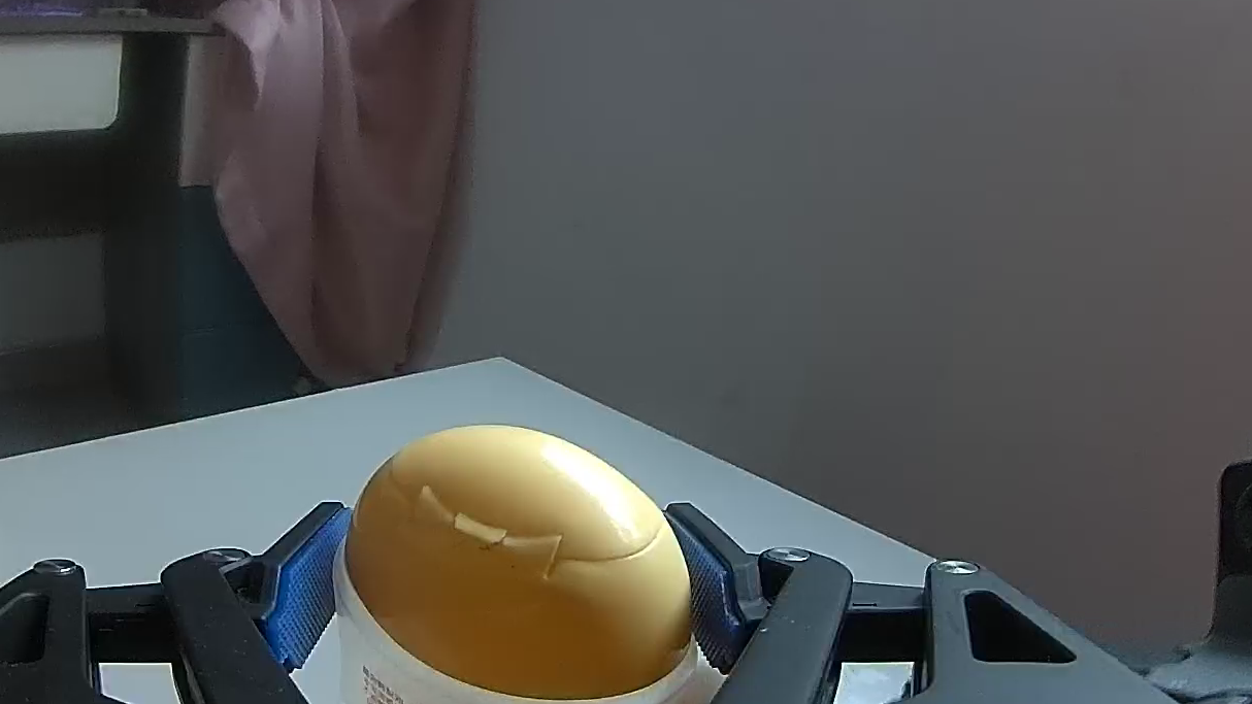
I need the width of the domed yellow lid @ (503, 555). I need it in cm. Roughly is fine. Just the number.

5

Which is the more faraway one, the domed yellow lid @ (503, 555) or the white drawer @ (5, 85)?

white drawer

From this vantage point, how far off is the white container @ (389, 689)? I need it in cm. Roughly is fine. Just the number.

11

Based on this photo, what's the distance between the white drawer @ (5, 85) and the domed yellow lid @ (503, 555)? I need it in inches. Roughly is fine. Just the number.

39

